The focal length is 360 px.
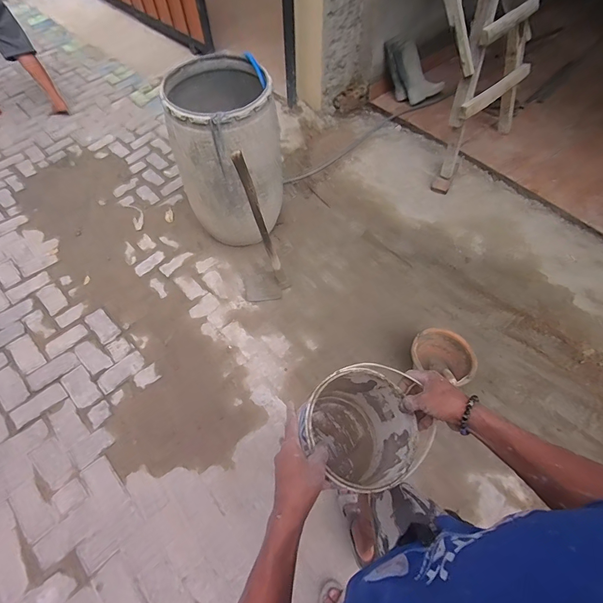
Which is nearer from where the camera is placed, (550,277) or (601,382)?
(601,382)

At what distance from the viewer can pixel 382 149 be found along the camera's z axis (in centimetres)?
196.2

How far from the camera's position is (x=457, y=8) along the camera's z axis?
4.476 ft

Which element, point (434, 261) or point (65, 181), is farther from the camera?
point (65, 181)

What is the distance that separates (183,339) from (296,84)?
1.591m

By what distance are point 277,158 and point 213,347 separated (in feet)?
2.852

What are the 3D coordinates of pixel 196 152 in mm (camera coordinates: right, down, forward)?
(-395, -562, 1351)

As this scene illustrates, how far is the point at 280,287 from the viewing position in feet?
5.593

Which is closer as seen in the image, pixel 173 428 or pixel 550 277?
pixel 173 428

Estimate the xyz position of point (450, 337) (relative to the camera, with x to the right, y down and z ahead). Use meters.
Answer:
(0.583, 0.139, 1.401)

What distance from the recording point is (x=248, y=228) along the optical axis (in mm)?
1677

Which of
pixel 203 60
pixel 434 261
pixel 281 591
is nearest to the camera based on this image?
pixel 281 591

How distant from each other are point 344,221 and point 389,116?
75.4 centimetres

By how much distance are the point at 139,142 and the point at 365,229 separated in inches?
59.16

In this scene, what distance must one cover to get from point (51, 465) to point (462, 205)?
6.728ft

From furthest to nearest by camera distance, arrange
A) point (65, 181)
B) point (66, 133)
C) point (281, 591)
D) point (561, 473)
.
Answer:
1. point (66, 133)
2. point (65, 181)
3. point (561, 473)
4. point (281, 591)

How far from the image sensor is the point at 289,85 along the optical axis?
2.093 m

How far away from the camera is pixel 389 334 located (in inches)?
64.29

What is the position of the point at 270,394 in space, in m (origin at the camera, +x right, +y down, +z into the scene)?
(-0.122, 0.368, 1.426)

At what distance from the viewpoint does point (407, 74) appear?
2027 millimetres

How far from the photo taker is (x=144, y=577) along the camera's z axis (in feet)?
3.631

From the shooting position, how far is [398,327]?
163.9 cm

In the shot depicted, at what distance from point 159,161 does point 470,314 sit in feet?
6.223
